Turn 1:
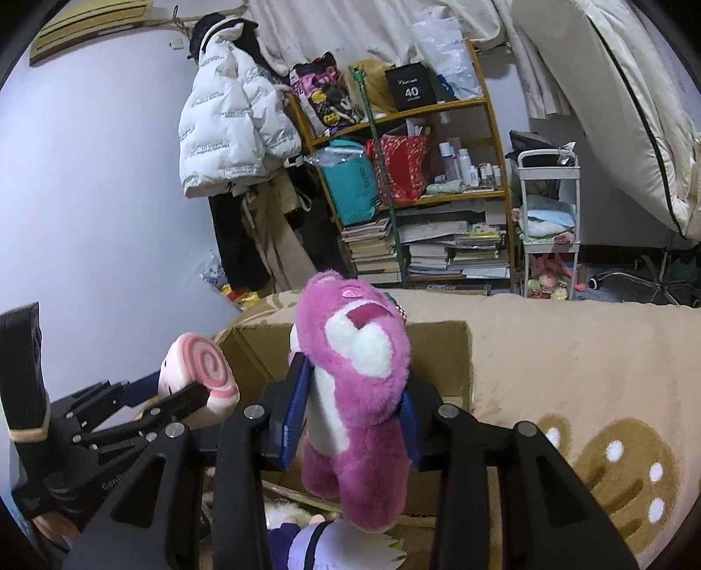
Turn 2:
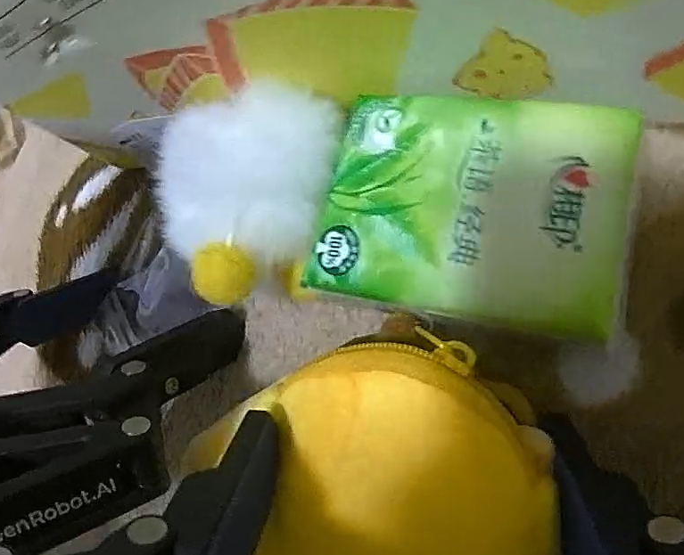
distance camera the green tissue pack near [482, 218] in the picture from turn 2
About 11.0 cm.
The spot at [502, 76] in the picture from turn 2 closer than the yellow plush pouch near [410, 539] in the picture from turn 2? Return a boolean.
False
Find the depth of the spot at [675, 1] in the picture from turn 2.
It's roughly 8.1 cm from the lens.
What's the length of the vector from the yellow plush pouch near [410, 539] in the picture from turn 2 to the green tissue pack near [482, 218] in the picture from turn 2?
Somewhere around 6.5 cm.
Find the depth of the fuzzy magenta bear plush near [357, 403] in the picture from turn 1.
Roughly 8.9 cm.
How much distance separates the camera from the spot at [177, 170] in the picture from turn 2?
13.9 cm from the camera.
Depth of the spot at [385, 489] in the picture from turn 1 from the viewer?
About 8.2 cm from the camera.
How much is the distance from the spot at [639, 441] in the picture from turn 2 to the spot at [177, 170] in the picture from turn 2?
roughly 13.3 cm
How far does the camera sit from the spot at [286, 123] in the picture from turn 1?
The spot at [286, 123] in the picture from turn 1 sits about 83.2 cm away.
